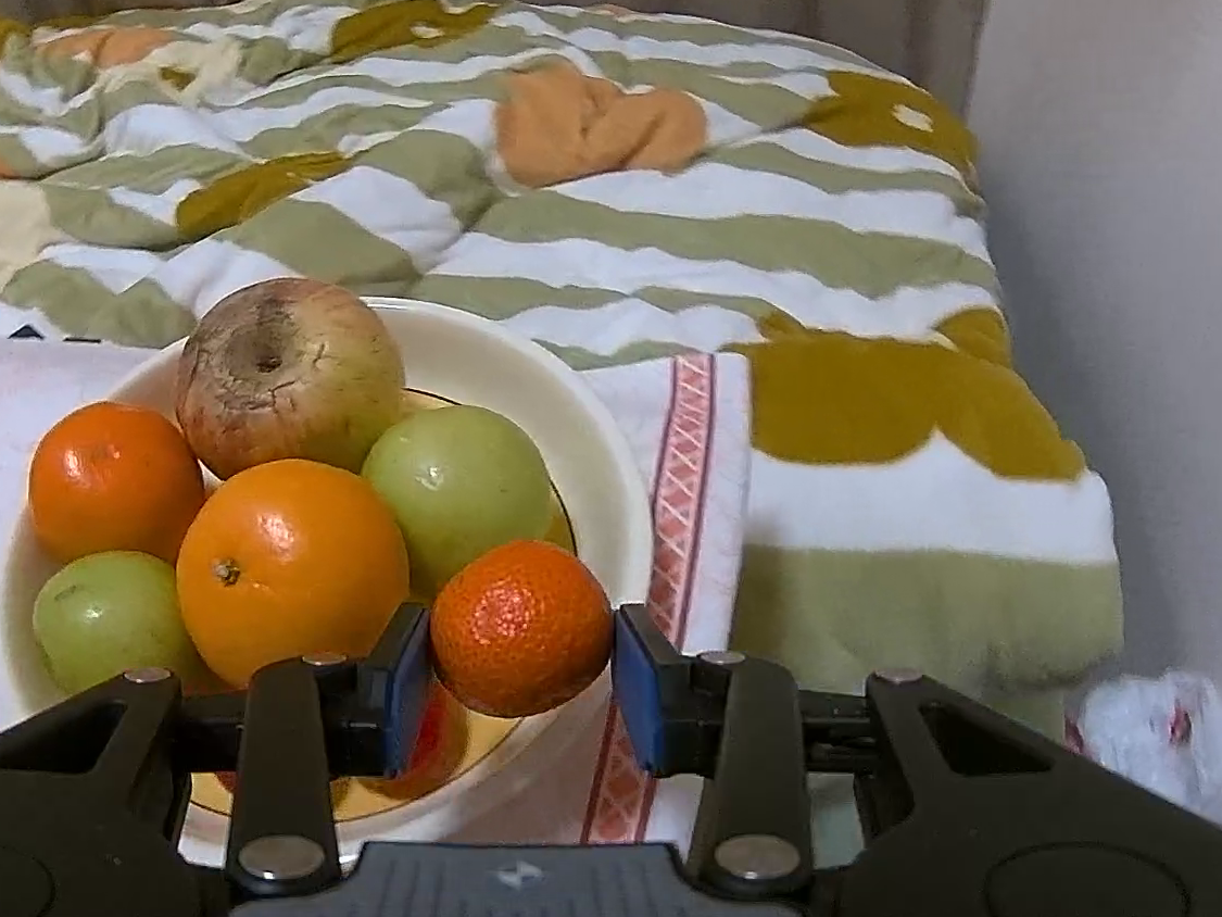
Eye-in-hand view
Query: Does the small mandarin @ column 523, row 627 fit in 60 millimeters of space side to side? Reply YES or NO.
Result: YES.
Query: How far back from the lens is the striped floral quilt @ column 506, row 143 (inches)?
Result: 29.2 inches.
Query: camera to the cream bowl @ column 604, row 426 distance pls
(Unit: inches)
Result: 9.6 inches.
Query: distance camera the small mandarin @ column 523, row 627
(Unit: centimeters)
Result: 12.7 centimeters.
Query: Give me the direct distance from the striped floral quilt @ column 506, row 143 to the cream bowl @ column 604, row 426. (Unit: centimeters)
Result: 56.9 centimeters.
